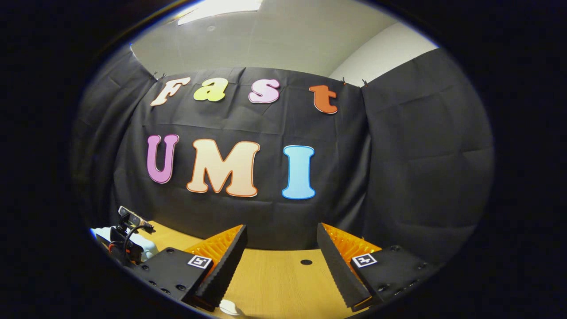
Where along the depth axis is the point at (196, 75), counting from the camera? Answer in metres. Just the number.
0.759
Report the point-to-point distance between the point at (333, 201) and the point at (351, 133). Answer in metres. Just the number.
0.505
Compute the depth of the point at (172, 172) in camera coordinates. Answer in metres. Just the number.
0.586
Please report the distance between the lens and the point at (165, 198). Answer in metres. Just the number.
0.552
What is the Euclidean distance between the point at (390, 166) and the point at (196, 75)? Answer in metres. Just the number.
1.562
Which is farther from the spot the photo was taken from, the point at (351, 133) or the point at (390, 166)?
point at (351, 133)
